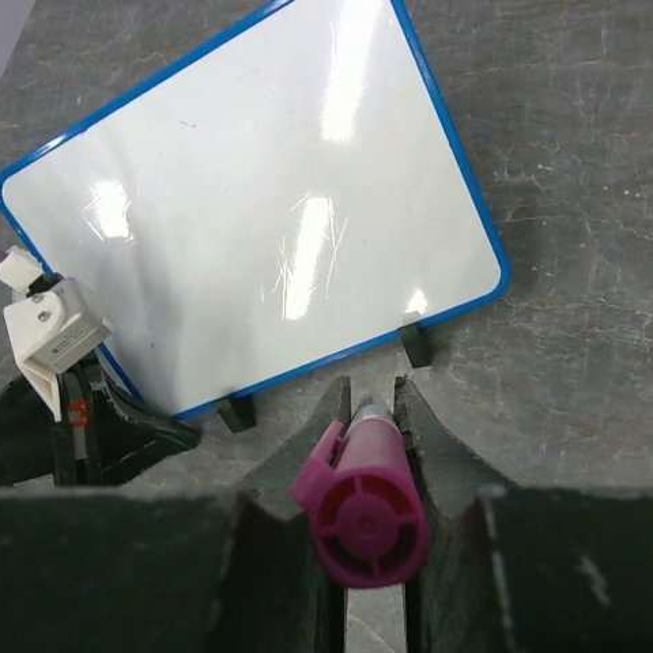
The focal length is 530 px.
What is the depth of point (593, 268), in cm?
35.0
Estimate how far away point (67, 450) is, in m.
0.324
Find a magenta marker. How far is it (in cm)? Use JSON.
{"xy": [354, 489], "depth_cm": 7.2}
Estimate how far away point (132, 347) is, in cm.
38.0
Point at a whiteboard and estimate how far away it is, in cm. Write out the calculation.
Position in the image: (272, 207)
Edges: (182, 59), (309, 367)
Apparent span = √((309 − 182)² + (367 − 59)²) = 333 px
Real span ≈ 20.4 cm
Distance from the camera = focal length × real span ÷ apparent span = 530 × 20.4 ÷ 333 = 32.5 cm
